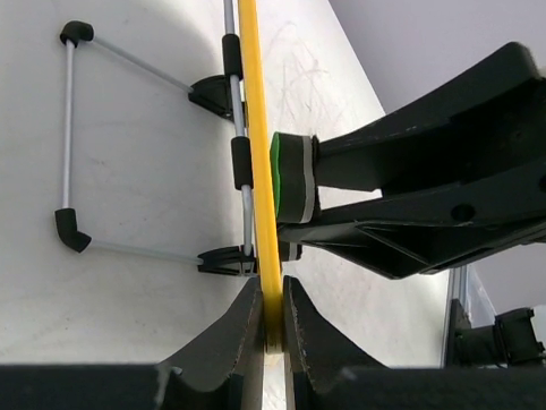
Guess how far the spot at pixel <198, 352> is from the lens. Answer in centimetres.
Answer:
8.6 centimetres
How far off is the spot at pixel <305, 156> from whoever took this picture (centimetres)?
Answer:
20.0 centimetres
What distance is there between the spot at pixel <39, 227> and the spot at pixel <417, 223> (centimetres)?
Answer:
19.9 centimetres
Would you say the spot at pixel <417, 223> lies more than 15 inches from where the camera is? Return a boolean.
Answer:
False
